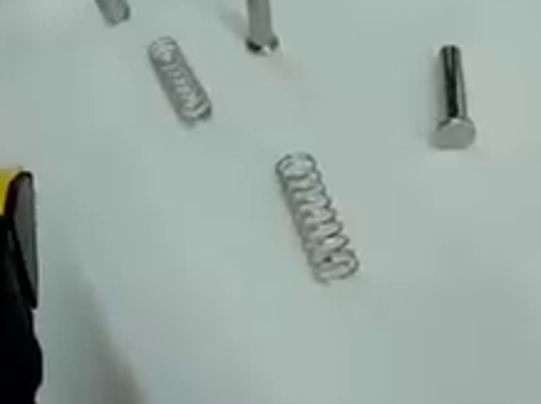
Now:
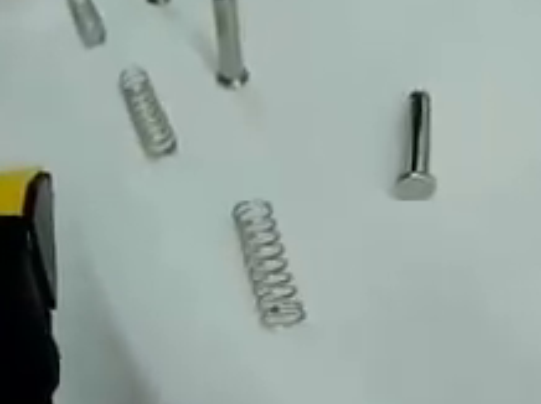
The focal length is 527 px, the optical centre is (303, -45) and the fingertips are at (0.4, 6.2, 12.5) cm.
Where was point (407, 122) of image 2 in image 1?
[441, 75]
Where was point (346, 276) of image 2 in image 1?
[393, 228]
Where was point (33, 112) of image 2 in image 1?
[56, 91]
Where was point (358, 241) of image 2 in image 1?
[403, 191]
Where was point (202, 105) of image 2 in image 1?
[233, 71]
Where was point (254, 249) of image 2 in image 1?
[300, 202]
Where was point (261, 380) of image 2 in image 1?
[305, 345]
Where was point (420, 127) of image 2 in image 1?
[455, 80]
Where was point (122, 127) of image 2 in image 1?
[154, 96]
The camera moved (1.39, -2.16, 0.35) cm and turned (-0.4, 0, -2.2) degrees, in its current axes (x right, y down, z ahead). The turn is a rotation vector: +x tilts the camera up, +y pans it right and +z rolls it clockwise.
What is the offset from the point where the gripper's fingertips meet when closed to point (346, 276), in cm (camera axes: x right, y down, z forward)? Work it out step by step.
In image 1: (393, 228)
Lens distortion: too large to triangulate
Depth by eye ≈ 17.2 cm
Right of the camera ≈ 1.6 cm
Down from the camera ≈ 12.2 cm
Offset = (right, down, depth) − fingertips = (1.6, 12.2, 17.2) − (0.4, 6.2, 12.5) = (1.2, 6.0, 4.7) cm
If I closed now, would that point be between the fingertips? no
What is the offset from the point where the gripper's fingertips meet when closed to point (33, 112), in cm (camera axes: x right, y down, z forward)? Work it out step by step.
In image 1: (56, 91)
Lens distortion: too large to triangulate
Depth by eye ≈ 24.5 cm
Right of the camera ≈ -14.4 cm
Down from the camera ≈ 8.4 cm
Offset = (right, down, depth) − fingertips = (-14.4, 8.4, 24.5) − (0.4, 6.2, 12.5) = (-14.8, 2.2, 12.0) cm
If I closed now, would that point be between the fingertips? no
